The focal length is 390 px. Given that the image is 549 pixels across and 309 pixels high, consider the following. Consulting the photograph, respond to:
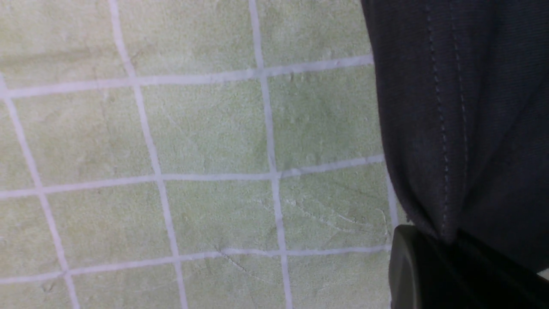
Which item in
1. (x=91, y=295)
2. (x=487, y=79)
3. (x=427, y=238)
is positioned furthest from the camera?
(x=91, y=295)

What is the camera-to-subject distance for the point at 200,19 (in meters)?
0.138

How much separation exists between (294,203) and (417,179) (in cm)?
6.1

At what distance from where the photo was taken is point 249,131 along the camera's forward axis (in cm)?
15.3

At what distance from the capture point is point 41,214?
0.159m

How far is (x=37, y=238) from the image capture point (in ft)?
0.533

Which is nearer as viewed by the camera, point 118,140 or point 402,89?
point 402,89

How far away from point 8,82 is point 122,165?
0.162 feet

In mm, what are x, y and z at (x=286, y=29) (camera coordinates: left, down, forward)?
(-4, -47, 142)

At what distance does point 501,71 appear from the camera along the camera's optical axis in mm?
130

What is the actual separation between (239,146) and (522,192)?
0.107 metres

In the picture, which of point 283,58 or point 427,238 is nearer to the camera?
point 427,238

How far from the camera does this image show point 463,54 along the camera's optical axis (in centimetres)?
11.7

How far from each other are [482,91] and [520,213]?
0.050m

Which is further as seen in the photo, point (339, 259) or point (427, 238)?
point (339, 259)

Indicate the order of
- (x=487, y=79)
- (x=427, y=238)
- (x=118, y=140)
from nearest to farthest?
(x=427, y=238) < (x=487, y=79) < (x=118, y=140)

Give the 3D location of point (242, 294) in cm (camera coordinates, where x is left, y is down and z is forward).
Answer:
(1.5, 6.2, 17.8)

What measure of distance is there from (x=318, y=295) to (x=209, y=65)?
4.51 inches

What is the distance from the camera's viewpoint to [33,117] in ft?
0.478

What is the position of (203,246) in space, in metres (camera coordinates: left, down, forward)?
(0.032, 0.038, 0.169)

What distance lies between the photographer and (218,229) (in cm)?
16.6

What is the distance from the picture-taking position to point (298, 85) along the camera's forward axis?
0.149m
